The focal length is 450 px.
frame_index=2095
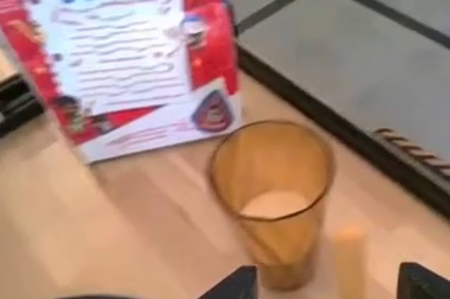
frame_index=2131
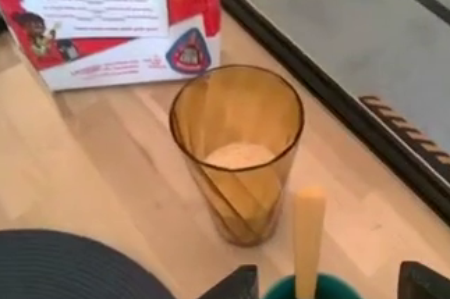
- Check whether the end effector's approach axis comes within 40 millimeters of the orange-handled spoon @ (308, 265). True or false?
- False
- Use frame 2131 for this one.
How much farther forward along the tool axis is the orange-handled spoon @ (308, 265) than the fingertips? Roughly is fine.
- Approximately 168 millimeters
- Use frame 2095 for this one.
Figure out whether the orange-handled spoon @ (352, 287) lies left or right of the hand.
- Right
